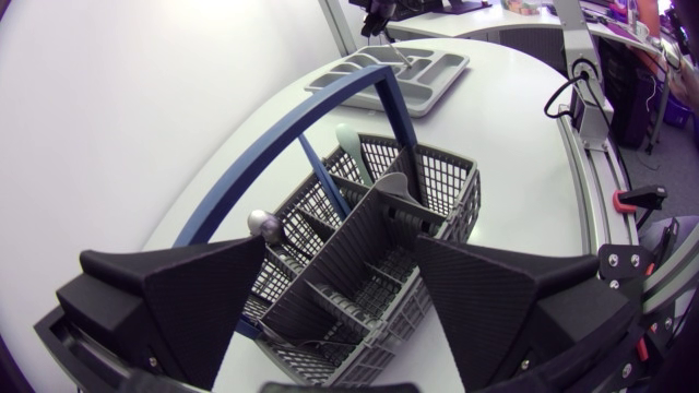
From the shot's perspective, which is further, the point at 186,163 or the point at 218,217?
the point at 186,163

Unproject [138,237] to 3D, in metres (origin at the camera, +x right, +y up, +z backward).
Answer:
(-0.567, -0.167, -0.513)

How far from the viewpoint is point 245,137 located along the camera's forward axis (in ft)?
2.272

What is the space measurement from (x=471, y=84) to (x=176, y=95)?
79.3cm

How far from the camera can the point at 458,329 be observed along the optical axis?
0.213ft

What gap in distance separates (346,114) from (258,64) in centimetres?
51.0

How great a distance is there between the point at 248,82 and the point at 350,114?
48.2cm

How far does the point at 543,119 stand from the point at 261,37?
3.122 feet

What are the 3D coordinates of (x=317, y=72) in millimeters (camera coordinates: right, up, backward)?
(-84, 402, -879)

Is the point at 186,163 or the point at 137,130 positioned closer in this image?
the point at 137,130

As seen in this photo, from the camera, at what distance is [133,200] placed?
505 mm

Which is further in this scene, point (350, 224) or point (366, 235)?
point (366, 235)

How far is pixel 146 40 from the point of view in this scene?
18.25 inches

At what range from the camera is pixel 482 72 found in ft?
1.641

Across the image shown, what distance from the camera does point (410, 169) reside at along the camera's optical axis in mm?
251

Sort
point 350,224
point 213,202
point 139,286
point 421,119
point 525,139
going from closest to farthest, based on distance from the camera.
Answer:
1. point 139,286
2. point 213,202
3. point 350,224
4. point 525,139
5. point 421,119

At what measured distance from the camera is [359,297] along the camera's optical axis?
25.0cm

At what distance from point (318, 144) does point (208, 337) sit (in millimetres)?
478

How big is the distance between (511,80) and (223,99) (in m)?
0.844

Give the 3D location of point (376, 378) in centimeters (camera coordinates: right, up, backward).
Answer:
(3.7, -20.0, -18.6)

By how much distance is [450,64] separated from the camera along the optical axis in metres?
0.554

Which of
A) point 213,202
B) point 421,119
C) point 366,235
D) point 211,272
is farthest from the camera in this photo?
point 421,119

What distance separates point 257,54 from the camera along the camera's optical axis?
82.4 cm
